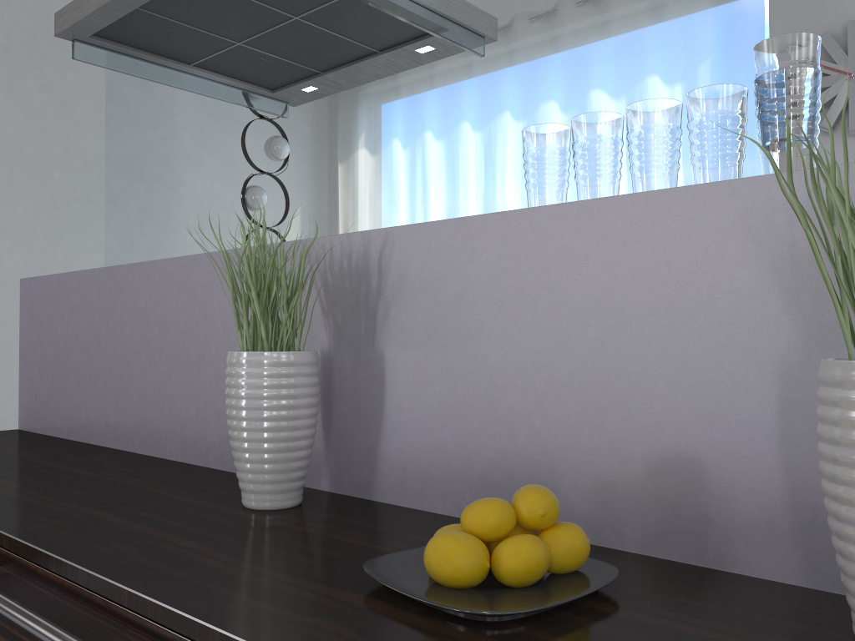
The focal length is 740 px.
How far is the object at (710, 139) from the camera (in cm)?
90.7
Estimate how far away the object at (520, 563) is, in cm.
76.1
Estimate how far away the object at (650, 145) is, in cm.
96.0
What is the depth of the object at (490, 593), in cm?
79.8
